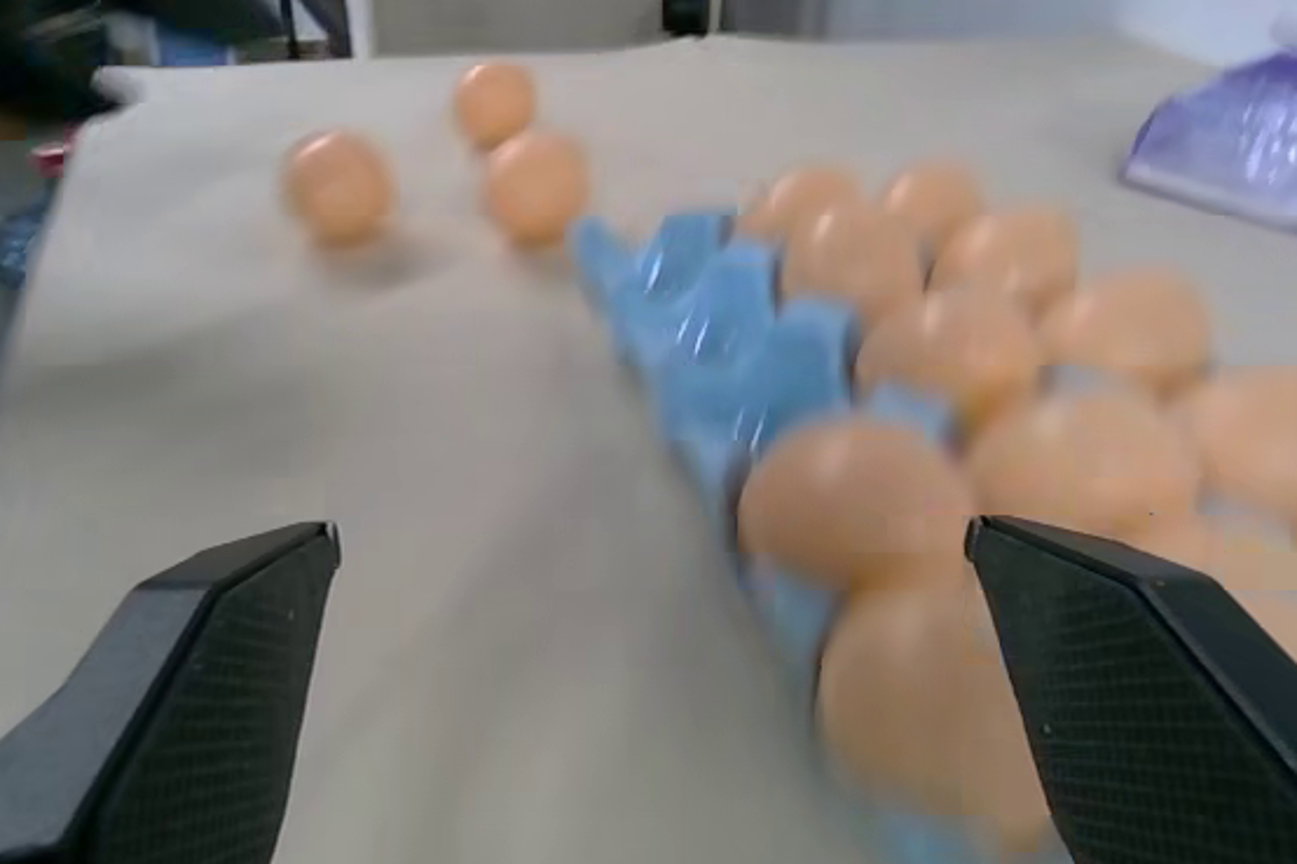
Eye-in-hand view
How much jaw opening does the egg near (x=539, y=172) require?

0.040 m

Report the depth value at the egg near (x=539, y=172).

0.357 m

